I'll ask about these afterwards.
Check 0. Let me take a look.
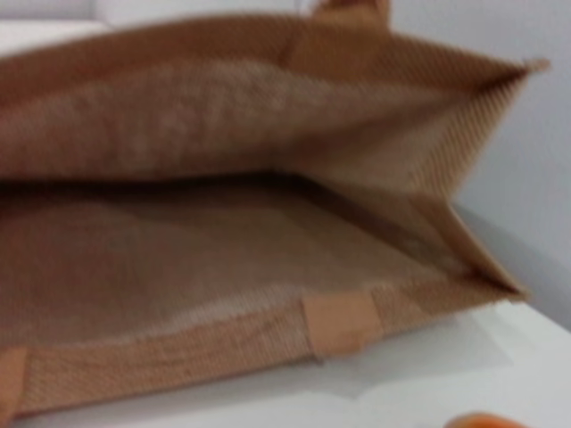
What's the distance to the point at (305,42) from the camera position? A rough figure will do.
0.22 m.

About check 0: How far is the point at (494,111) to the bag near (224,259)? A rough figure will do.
0.17 m.

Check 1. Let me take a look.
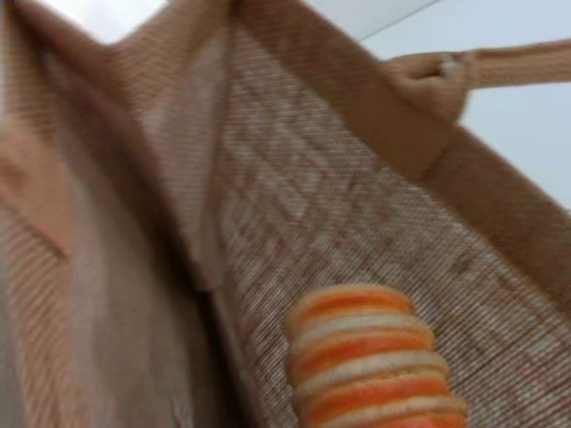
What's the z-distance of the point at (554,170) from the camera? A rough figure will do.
0.43 m.

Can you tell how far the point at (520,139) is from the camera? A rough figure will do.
0.44 m.

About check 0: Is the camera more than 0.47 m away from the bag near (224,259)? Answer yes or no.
No.

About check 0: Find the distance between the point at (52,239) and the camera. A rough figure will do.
0.32 m.

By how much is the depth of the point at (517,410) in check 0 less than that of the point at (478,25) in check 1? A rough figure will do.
0.25 m.

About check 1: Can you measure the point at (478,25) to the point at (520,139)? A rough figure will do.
0.15 m.

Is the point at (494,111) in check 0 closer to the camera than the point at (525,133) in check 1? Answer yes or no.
Yes.

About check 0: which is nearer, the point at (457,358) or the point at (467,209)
The point at (457,358).

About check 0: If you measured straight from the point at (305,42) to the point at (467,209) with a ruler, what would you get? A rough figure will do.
0.26 m.

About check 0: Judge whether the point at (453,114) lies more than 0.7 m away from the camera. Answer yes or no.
No.

